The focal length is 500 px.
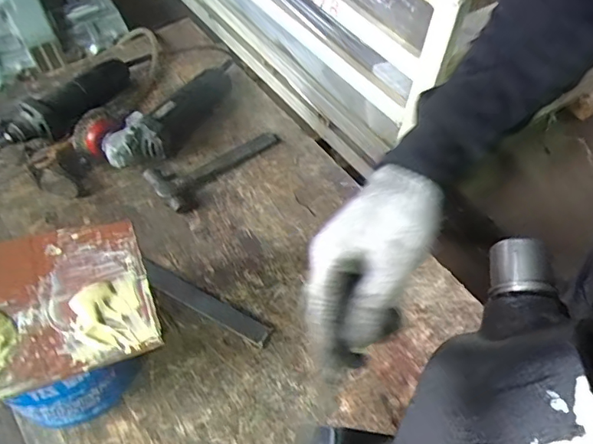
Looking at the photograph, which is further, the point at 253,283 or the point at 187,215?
the point at 187,215

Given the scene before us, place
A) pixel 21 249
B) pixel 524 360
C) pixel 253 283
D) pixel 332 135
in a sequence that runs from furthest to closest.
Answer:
1. pixel 332 135
2. pixel 253 283
3. pixel 21 249
4. pixel 524 360

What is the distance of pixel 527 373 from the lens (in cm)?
34.4

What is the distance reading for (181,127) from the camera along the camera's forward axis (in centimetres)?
85.6

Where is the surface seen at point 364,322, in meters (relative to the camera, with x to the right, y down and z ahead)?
(0.045, 0.067, 0.329)

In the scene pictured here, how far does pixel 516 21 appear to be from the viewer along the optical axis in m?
0.346

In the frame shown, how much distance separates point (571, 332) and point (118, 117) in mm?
806

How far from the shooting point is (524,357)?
1.176 feet

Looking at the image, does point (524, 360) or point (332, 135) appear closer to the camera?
point (524, 360)

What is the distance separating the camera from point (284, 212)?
0.790 metres

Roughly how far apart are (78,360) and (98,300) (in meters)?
0.061

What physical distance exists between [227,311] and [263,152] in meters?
0.314

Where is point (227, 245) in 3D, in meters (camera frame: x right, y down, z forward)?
(-0.105, 0.036, 0.757)

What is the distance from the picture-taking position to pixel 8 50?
1663 millimetres

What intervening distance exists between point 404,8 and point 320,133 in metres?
0.547

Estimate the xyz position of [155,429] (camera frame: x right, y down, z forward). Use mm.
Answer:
(-168, 247, 593)

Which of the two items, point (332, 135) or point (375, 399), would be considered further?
point (332, 135)

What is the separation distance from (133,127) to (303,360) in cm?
47.1

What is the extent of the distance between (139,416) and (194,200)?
34.4 cm

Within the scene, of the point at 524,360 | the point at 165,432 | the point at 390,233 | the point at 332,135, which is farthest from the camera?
the point at 332,135

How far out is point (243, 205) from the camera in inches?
31.78

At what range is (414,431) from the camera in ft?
1.287

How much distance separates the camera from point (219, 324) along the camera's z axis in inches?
26.39
